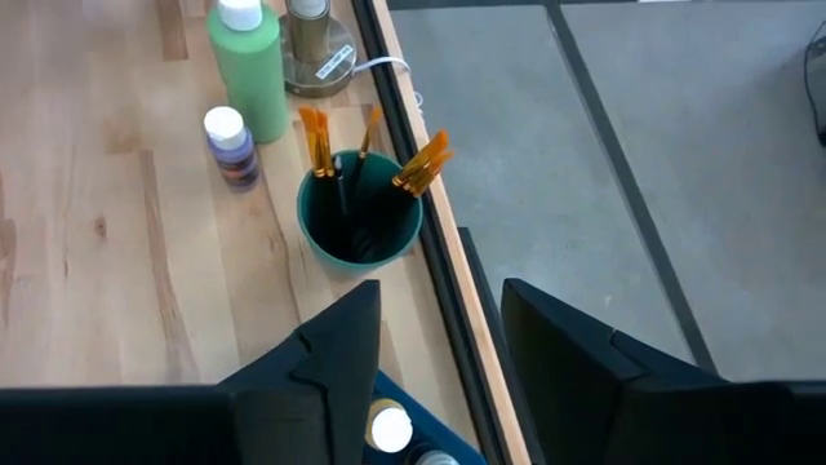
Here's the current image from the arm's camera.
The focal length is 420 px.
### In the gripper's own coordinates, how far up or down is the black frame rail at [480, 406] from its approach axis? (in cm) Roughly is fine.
down: 22 cm

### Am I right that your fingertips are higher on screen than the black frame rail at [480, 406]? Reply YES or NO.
YES

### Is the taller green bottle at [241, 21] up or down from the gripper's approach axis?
up

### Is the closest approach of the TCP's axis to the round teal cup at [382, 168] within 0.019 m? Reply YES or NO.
NO

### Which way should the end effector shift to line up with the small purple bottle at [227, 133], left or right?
left

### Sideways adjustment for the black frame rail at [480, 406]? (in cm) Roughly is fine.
right: 5 cm

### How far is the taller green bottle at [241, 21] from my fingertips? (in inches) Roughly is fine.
11 in

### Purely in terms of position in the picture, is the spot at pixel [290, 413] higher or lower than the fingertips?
lower

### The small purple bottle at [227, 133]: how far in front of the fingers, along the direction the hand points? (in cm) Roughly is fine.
22 cm

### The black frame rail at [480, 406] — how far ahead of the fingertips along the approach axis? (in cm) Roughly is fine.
20 cm

